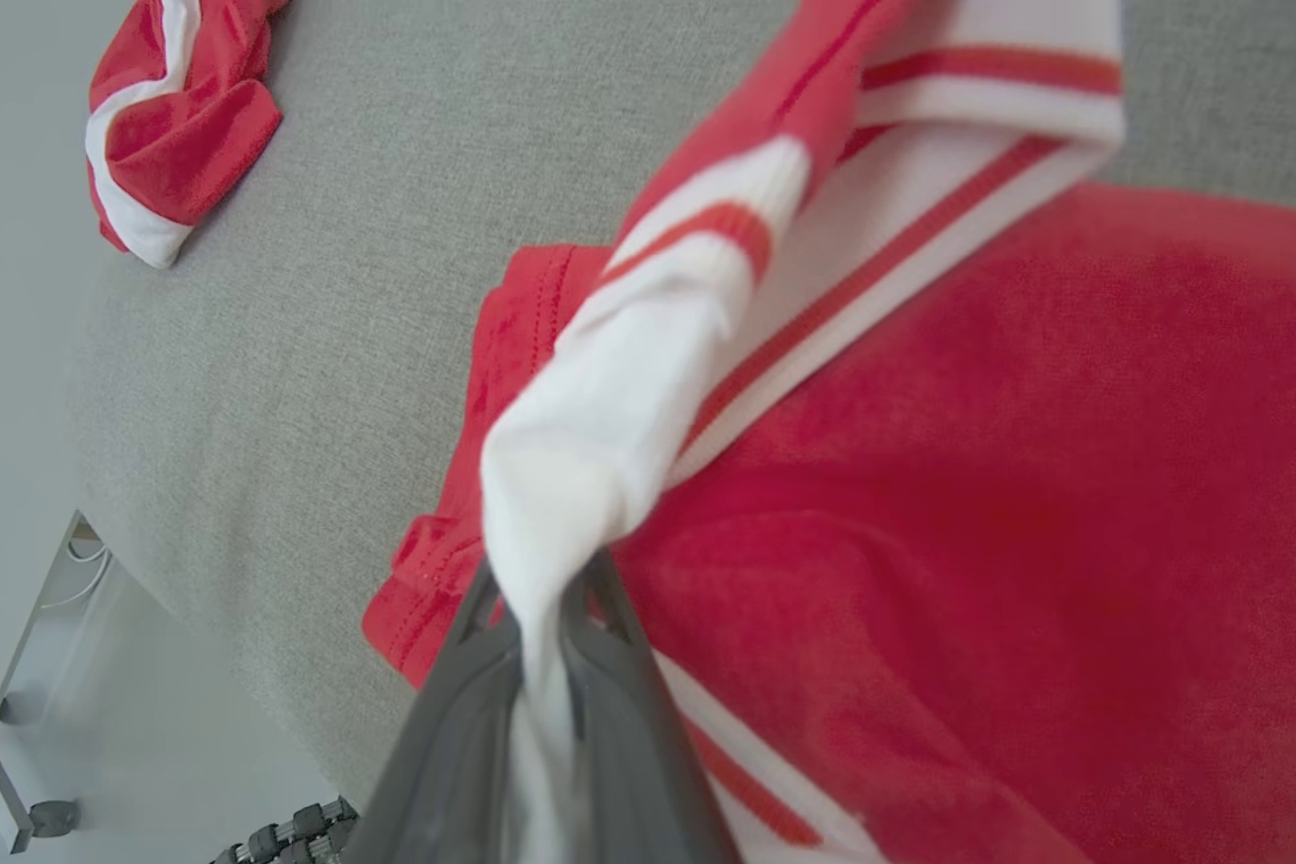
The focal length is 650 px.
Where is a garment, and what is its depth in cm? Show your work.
Pixel: (182, 121)
Opposite edges: (86, 129), (271, 135)
Size in pixels = sqrt((271 - 86)**2 + (135 - 129)**2) = 185 px
Physical size ~ 8.2 cm
Distance from the camera = focal length * physical size / size in pixels = 650 * 8.2 / 185 = 28.8 cm
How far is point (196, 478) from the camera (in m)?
0.302
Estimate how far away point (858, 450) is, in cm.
12.2
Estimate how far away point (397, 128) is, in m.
0.261
